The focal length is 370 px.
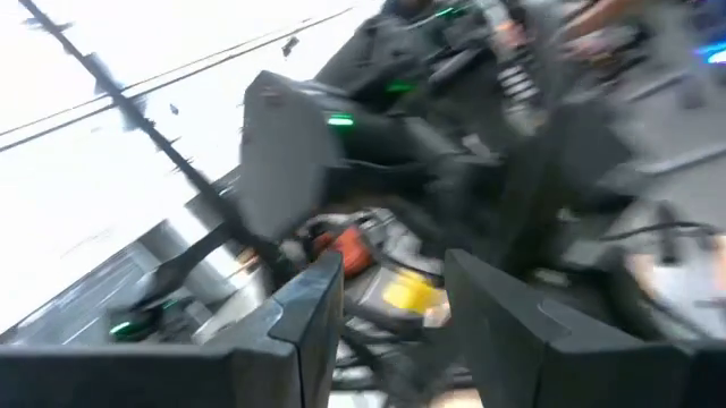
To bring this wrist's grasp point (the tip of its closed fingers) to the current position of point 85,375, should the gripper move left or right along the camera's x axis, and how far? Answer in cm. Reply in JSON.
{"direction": "left", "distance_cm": 3.6}

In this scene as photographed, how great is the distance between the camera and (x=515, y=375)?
0.067 meters

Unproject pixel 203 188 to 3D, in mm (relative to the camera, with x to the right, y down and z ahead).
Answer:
(-231, -20, 532)

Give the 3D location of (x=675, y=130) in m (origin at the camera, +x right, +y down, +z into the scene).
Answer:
(1.680, -0.385, 1.943)

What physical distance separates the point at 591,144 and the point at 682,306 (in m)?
0.360

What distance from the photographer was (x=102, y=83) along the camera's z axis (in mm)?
498

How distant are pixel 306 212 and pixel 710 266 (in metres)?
0.481

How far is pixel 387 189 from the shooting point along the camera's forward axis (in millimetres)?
180

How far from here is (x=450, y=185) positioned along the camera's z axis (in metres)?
0.181

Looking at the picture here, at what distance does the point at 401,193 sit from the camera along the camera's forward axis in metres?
0.188

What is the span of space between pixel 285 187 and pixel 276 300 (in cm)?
9.5

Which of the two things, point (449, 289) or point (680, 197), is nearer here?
point (449, 289)

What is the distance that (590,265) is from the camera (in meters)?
0.162

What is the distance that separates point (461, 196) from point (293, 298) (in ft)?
0.415

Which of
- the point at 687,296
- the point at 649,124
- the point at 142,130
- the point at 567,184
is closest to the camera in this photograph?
the point at 567,184

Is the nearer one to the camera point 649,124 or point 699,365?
point 699,365

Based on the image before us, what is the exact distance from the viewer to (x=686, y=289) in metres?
0.392

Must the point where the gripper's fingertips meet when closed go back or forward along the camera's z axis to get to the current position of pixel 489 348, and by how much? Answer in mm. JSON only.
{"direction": "back", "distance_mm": 33}

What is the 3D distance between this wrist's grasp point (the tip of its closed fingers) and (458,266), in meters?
0.023

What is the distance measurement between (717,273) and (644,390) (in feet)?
1.622

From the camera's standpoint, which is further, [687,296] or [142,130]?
[142,130]

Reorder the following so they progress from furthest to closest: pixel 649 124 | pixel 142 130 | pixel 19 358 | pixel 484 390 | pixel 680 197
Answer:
pixel 649 124, pixel 680 197, pixel 142 130, pixel 484 390, pixel 19 358

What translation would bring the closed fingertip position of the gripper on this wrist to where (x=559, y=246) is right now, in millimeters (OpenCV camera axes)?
(81, 2, 59)

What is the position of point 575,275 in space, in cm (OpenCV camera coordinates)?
(9.6, 3.3, 16.4)

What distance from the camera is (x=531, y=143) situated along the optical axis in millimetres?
154

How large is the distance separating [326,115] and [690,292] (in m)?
0.455

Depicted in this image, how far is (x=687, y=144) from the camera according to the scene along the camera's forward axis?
1.797m
